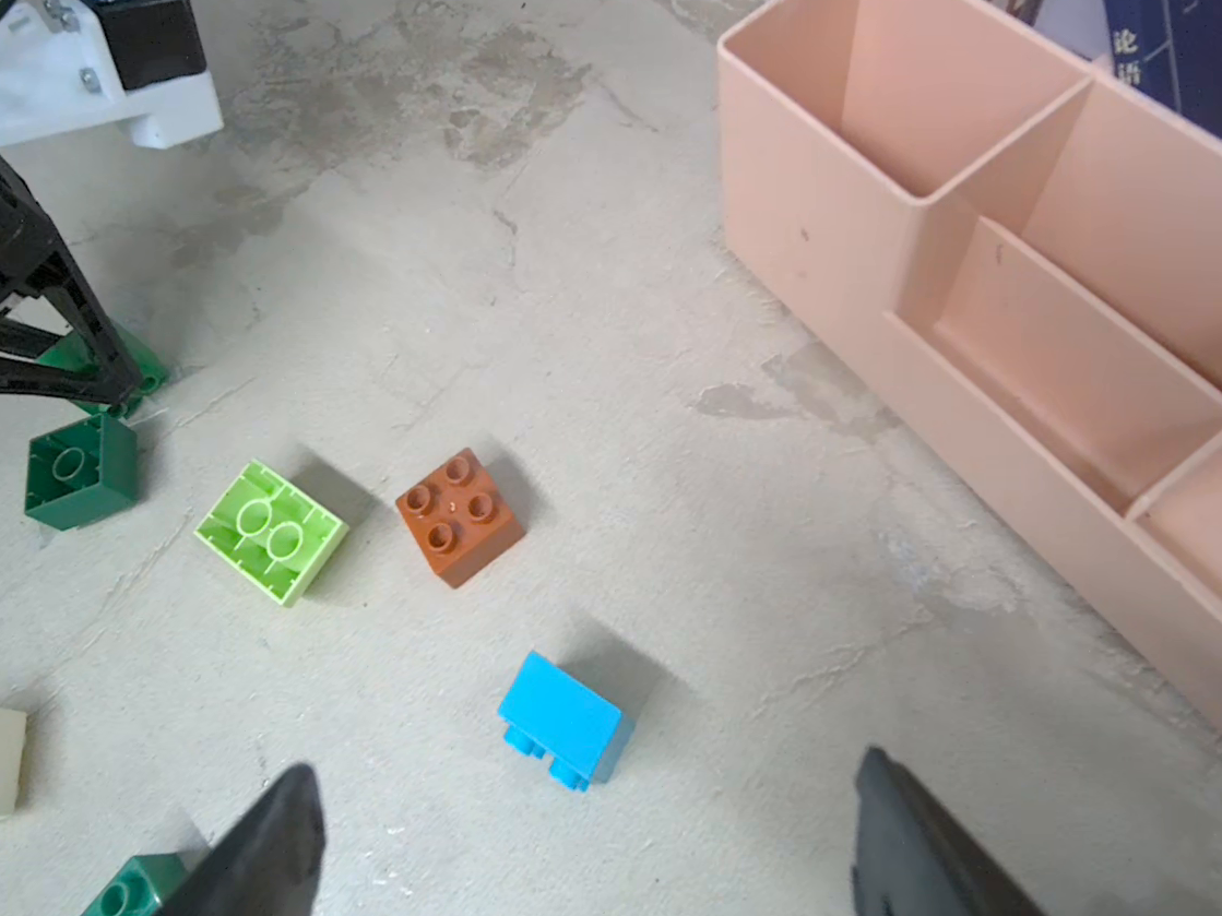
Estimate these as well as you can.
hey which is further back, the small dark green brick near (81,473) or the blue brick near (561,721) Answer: The small dark green brick.
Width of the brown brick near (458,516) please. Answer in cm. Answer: 3 centimeters.
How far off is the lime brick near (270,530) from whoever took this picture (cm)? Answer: 26 centimeters.
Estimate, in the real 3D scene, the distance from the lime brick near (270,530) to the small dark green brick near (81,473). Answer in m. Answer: 0.09 meters.
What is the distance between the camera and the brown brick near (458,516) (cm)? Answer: 25 centimeters.
